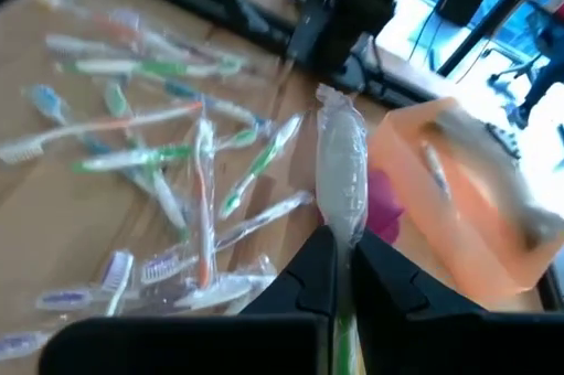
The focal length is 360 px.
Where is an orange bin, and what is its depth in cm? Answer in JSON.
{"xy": [474, 238], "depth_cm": 38.9}
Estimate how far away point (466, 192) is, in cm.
53.2
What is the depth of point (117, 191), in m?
0.314
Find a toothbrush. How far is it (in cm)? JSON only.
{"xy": [287, 131], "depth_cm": 43.9}
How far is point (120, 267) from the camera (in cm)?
25.9
